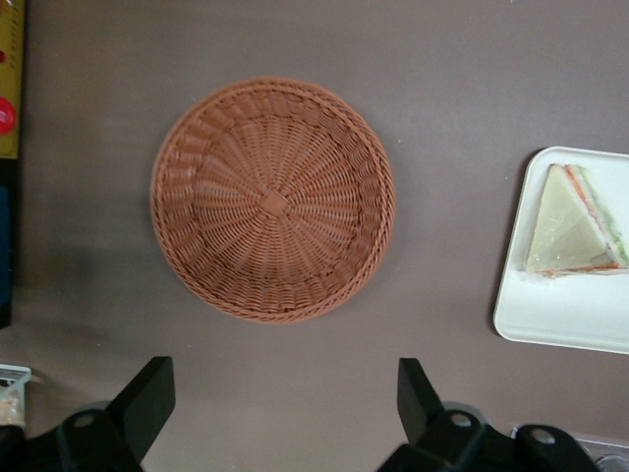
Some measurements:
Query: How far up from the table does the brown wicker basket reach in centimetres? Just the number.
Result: 6.1
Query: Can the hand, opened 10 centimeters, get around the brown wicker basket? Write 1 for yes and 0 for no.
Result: 0
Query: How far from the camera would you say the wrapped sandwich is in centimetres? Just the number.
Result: 44.9
